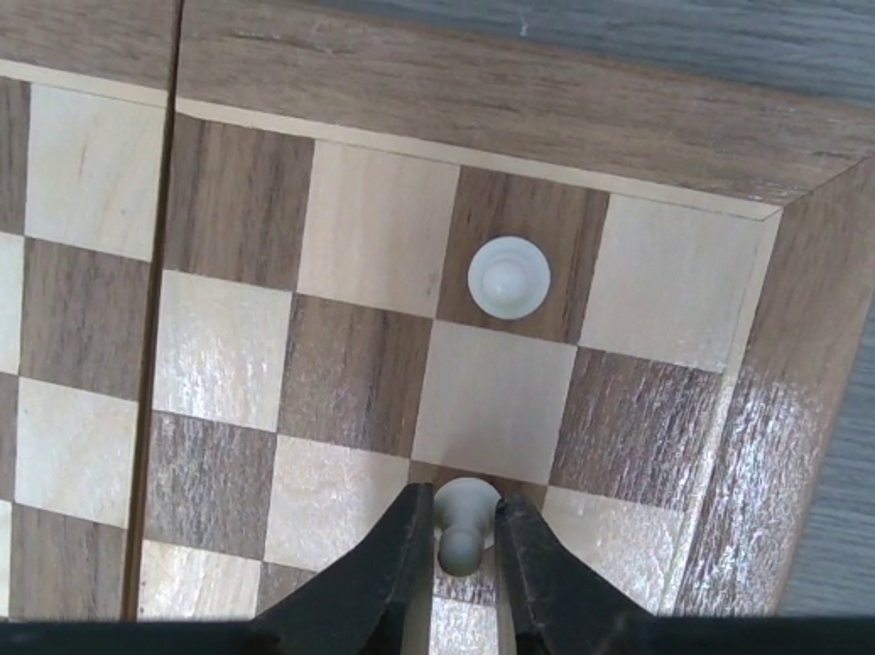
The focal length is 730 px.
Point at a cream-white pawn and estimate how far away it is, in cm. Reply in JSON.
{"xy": [467, 498], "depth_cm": 14.9}
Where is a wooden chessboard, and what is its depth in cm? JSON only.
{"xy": [178, 249], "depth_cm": 15.1}
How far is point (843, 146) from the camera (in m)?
0.137
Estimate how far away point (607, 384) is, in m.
0.151
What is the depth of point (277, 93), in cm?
14.3
